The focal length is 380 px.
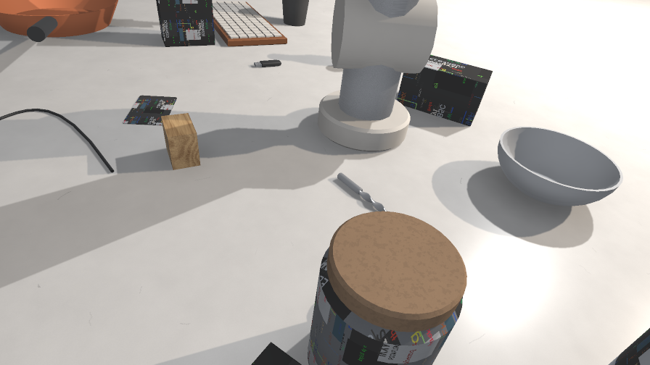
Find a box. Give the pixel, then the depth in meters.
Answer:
(445, 89), 0.602 meters

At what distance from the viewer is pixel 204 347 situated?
283 mm

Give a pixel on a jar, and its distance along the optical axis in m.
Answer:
(386, 292), 0.196 m

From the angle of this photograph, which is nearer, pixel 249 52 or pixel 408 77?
pixel 408 77

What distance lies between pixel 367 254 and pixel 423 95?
46.9 centimetres

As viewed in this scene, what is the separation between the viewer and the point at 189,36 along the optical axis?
2.467ft

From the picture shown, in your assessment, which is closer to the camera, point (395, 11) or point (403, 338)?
point (403, 338)

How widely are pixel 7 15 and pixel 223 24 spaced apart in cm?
37.9

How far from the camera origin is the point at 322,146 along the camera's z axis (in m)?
0.52

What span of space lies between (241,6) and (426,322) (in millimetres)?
981

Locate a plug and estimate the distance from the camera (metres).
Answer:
(268, 63), 0.715 metres

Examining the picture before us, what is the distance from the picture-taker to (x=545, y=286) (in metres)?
0.36

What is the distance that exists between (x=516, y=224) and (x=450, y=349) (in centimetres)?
19.4

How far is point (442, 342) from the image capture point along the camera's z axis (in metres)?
0.21

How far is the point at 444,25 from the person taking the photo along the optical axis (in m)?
1.11

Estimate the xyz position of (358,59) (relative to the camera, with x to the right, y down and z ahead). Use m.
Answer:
(0.040, -0.149, 0.460)

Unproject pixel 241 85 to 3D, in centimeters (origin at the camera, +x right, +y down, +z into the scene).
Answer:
(-14.1, -16.6, 64.6)

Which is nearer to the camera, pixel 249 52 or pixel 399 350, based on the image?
pixel 399 350

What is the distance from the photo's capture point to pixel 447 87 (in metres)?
0.60

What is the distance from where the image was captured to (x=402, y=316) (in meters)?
0.19

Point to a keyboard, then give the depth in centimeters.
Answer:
(244, 25), 85.1 centimeters
